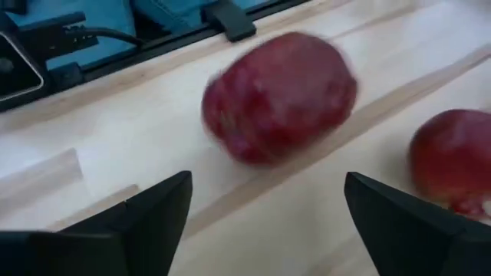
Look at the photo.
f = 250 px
Input: Please tell me the depth of the fruit at pixel [278, 100] as seen from the camera. Use millimeters.
Output: 107mm
Input: How far does the fruit at pixel [278, 100] extend at its longest (millimeters)?
Output: 72mm
Input: What does the fruit at pixel [278, 100] measure across (millimeters)?
Output: 51mm
